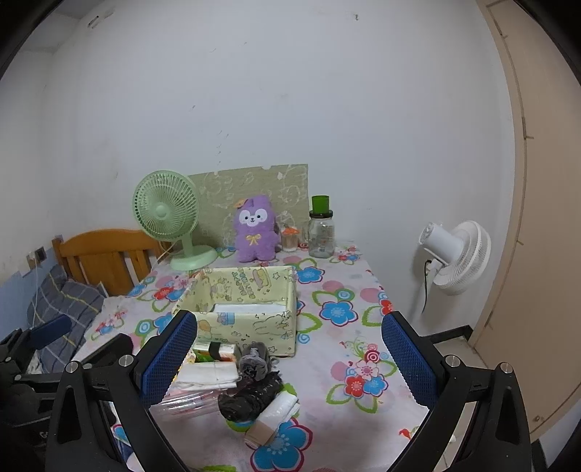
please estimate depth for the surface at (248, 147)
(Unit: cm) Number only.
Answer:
69.3
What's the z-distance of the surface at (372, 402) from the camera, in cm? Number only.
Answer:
24.6
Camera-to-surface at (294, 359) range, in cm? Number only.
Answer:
34.0
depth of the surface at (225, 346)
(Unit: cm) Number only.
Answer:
30.8
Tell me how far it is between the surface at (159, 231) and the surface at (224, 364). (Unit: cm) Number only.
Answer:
45.5
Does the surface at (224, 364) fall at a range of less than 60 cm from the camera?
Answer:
Yes
